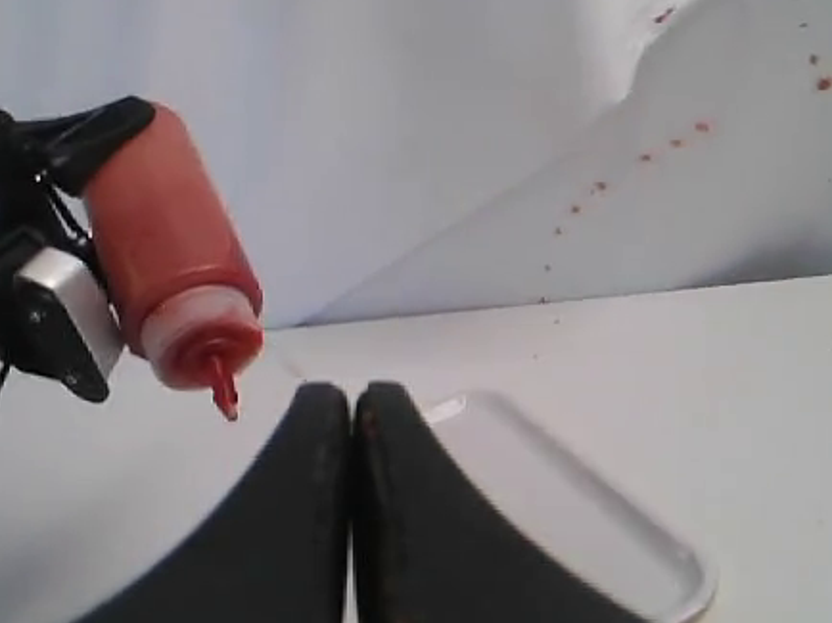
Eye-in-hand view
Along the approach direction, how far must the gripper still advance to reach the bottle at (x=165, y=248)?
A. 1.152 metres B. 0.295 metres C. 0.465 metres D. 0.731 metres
B
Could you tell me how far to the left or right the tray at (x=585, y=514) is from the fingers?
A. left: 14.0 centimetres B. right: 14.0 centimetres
B
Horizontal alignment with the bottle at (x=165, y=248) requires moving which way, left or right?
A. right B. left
B
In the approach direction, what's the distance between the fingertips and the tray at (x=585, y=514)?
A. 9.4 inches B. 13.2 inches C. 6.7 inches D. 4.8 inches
B
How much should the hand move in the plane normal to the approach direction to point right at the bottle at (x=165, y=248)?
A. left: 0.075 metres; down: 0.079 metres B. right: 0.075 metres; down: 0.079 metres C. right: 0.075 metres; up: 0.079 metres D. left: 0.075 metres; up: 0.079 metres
A
